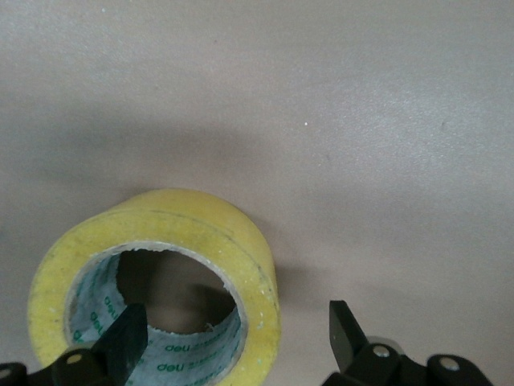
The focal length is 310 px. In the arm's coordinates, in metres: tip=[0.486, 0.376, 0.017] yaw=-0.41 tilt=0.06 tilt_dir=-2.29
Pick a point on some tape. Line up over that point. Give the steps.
Tape: pixel (201, 233)
Spot straight below the gripper: (238, 307)
Gap right in the image ≈ -0.011 m
Gap up in the image ≈ 0.049 m
Image right, in the arm's axes = (cos(yaw), sin(yaw)) = (cos(-0.41), sin(-0.41)) = (0.917, -0.399)
Image up, in the arm's axes = (-sin(yaw), cos(yaw)) = (0.399, 0.917)
Move = gap right · image right + gap up · image up = -0.011 · (0.917, -0.399) + 0.049 · (0.399, 0.917) = (0.009, 0.049) m
New position = tip + move = (0.486, 0.376) + (0.009, 0.049) = (0.495, 0.425) m
Length of the move = √(0.009² + 0.049²) = 0.050 m
Lined up to begin with (within 0.02 m)? 0.050 ≥ 0.02, so no
